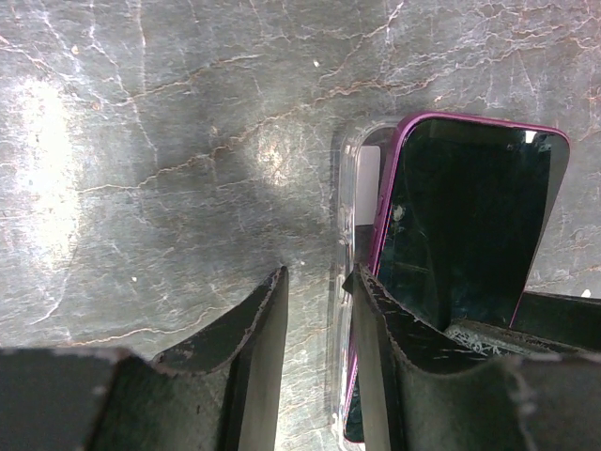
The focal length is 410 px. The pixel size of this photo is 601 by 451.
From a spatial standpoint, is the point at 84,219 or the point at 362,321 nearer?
the point at 362,321

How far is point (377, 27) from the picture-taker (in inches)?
5.30

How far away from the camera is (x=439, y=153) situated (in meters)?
0.13

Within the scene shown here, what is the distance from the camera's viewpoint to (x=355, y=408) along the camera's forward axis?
17.1 cm

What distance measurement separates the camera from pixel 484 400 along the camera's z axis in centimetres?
3.5

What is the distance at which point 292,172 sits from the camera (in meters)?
0.14

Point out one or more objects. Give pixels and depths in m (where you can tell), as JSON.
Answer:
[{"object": "clear case", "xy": [361, 174]}, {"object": "phone", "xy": [464, 216], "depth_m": 0.145}]

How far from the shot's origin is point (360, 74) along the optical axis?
0.14 meters

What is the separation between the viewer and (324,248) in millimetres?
155

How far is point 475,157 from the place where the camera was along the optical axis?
138 millimetres

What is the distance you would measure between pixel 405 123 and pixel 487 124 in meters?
0.03

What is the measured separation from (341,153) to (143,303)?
0.09 meters

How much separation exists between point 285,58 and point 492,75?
0.08m

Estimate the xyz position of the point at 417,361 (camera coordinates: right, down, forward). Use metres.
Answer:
(0.020, 0.023, 0.068)

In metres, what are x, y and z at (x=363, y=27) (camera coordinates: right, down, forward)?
(0.021, -0.066, 0.133)

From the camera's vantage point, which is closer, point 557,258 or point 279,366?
point 279,366

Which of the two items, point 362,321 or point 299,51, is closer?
point 362,321

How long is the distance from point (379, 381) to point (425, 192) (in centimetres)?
8.2
